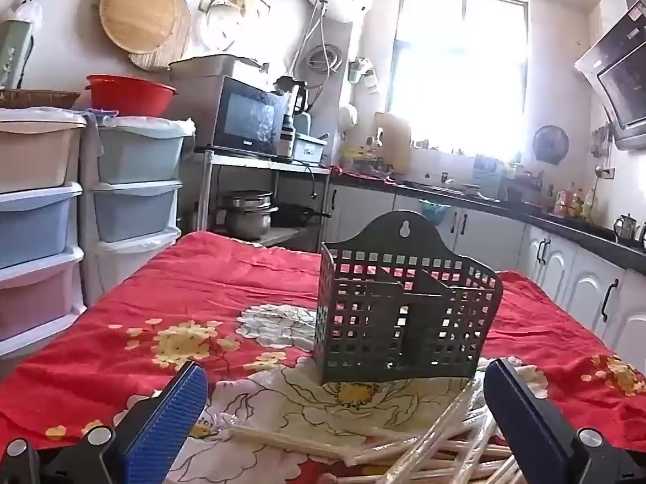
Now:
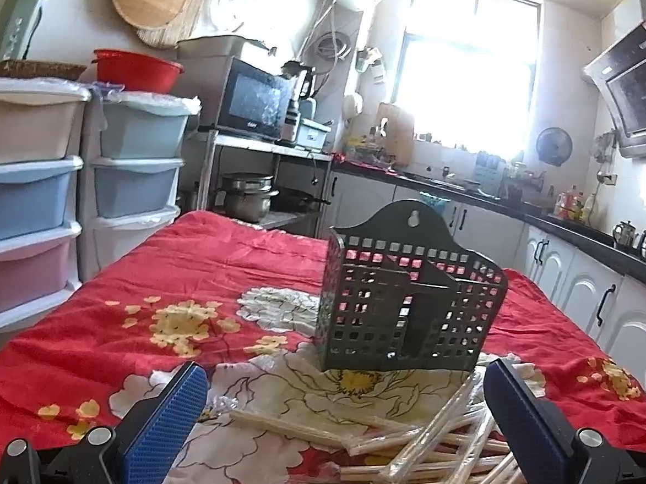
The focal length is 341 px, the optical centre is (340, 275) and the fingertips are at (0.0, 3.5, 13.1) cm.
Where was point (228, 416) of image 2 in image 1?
[228, 431]
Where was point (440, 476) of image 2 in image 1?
[438, 483]
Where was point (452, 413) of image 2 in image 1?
[451, 420]
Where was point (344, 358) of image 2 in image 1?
[342, 371]
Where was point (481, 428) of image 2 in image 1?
[481, 433]
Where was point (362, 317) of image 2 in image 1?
[358, 330]
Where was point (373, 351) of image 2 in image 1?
[370, 362]
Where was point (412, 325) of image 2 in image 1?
[408, 335]
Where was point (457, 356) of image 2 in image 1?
[456, 363]
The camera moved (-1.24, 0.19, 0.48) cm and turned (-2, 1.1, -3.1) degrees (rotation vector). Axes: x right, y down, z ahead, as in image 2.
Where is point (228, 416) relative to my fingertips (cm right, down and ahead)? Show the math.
Same point in image 1: (228, 431)
Lens distortion: too large to triangulate
Estimated depth: about 22.4 cm
Right of the camera: about -8.2 cm
Down from the camera: about 10.3 cm
Offset = (right, down, depth) - fingertips = (-8.2, 10.3, 22.4) - (0.0, 3.5, 13.1) = (-8.2, 6.8, 9.3) cm
Between the fingers? no
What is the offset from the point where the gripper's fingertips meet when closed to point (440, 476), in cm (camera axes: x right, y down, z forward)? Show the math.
Same point in image 1: (438, 483)
Lens distortion: too large to triangulate
Estimated depth: about 19.6 cm
Right of the camera: about 6.9 cm
Down from the camera: about 13.8 cm
Offset = (right, down, depth) - fingertips = (6.9, 13.8, 19.6) - (0.0, 3.5, 13.1) = (6.9, 10.3, 6.5) cm
Between the fingers? no
